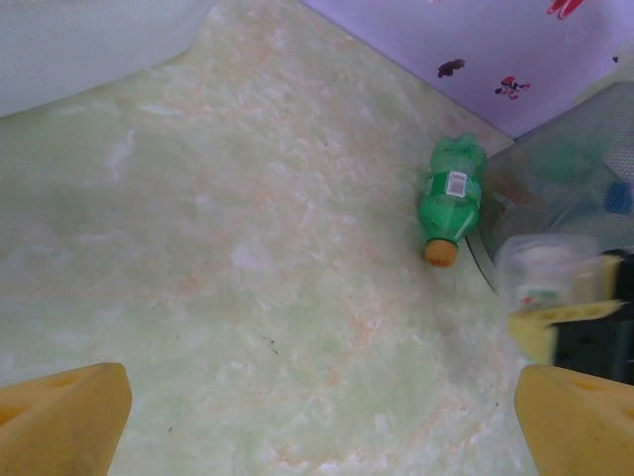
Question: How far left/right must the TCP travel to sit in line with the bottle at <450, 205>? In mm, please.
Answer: Right: 127 millimeters.

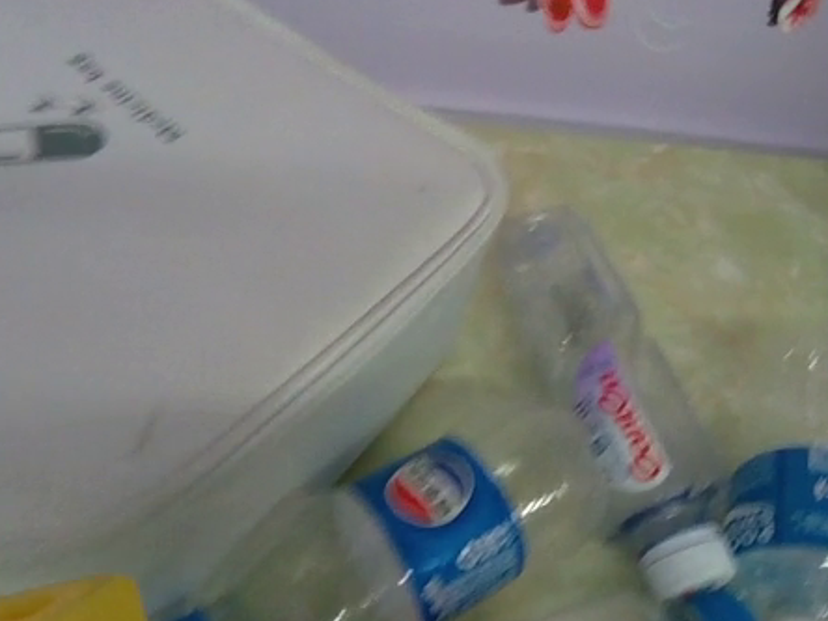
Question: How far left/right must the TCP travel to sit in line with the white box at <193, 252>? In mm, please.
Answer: Left: 98 millimeters.

